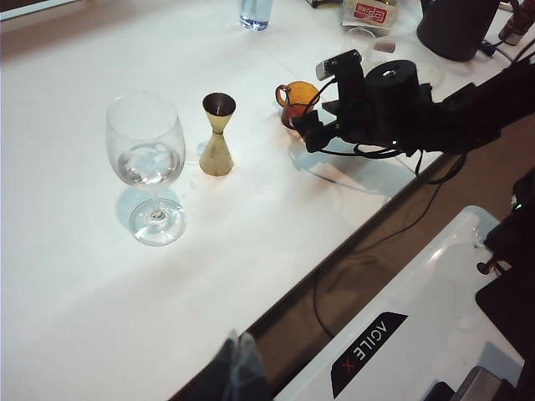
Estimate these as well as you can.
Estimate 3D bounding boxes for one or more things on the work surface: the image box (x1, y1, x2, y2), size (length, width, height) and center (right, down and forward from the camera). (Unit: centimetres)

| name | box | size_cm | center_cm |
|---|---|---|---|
| clear wine glass | [106, 92, 186, 246] | [7.1, 6.9, 20.3] | [-13.4, -2.2, 44.4] |
| gold jigger | [200, 93, 236, 176] | [4.7, 4.6, 12.4] | [-7.1, -8.8, 54.7] |

